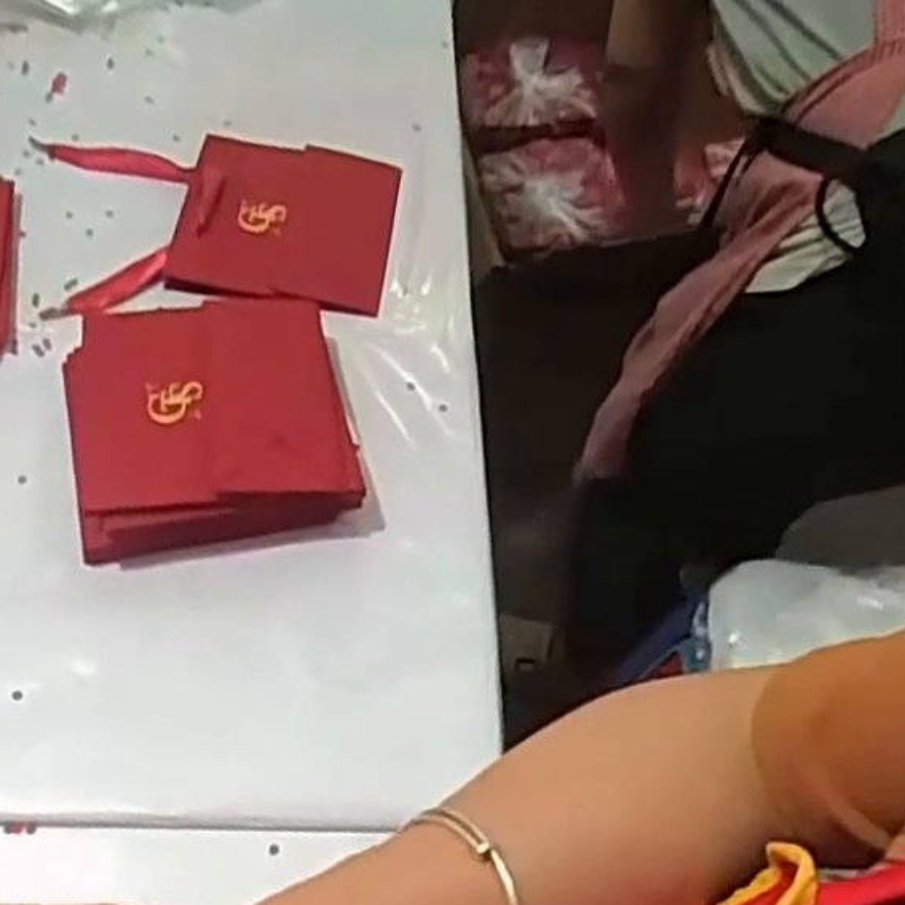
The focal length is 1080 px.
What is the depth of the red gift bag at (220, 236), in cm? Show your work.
Edges: (67, 164), (398, 167)
True span ≈ 21.8 cm
Apparent span = √((398 - 67)² + (167 - 164)²) = 331 px
Depth = focal length × true span / apparent span = 1080 × 21.8 / 331 = 71.1 cm
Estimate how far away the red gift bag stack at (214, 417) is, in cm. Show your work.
Edges: (71, 451), (347, 405)
True span ≈ 15.8 cm
Apparent span = √((347 - 71)² + (451 - 405)²) = 280 px
Depth = focal length × true span / apparent span = 1080 × 15.8 / 280 = 60.9 cm
